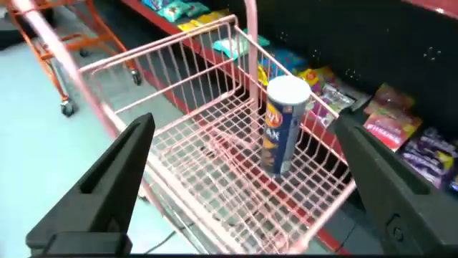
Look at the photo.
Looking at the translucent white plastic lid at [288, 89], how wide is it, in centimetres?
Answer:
Roughly 6.6cm.
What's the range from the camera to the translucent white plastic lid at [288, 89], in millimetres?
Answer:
It's roughly 359mm from the lens.
